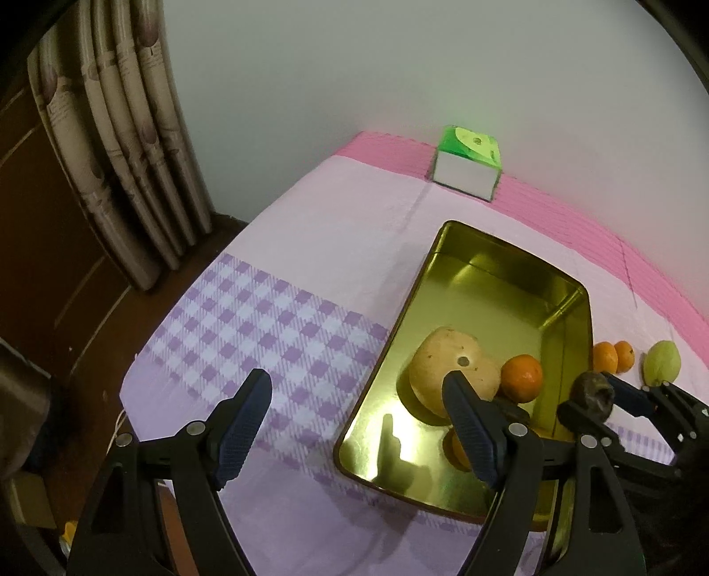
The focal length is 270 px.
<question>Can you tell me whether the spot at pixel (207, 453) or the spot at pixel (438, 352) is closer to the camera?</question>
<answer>The spot at pixel (207, 453)</answer>
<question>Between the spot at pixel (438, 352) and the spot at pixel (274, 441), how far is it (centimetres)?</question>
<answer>13.5 cm</answer>
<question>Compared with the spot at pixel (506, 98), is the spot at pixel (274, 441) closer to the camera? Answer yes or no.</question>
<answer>Yes</answer>
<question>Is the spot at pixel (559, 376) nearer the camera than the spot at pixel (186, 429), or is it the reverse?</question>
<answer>The spot at pixel (186, 429)</answer>
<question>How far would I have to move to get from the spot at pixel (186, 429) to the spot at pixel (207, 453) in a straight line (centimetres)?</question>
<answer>1.2 cm</answer>
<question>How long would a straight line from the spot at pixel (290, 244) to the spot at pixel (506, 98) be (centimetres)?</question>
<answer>41.3 cm</answer>
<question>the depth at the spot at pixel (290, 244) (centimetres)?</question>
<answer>28.3 cm</answer>
